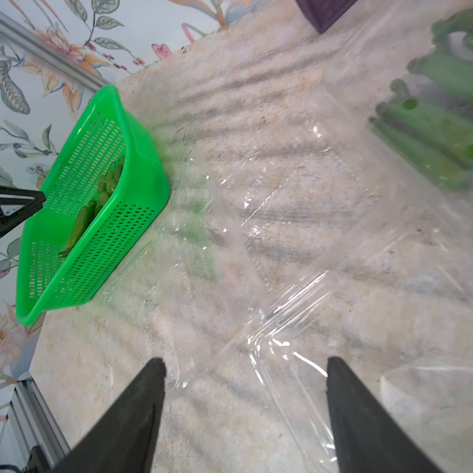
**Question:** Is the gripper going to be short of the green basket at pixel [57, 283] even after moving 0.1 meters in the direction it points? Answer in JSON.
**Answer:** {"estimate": true}

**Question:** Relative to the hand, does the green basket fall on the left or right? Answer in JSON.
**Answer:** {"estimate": "left"}

